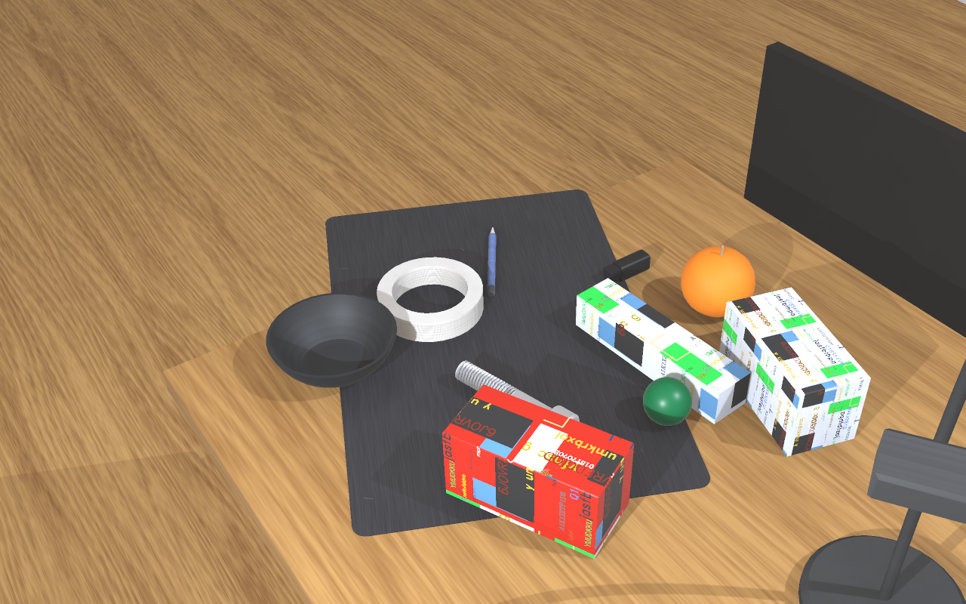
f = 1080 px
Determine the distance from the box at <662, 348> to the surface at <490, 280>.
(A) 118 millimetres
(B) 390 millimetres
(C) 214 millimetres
(C) 214 millimetres
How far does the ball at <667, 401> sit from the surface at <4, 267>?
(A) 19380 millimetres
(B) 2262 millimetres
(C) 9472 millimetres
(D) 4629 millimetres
(B) 2262 millimetres
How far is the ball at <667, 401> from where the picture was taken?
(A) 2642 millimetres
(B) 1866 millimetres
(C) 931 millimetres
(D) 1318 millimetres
(C) 931 millimetres
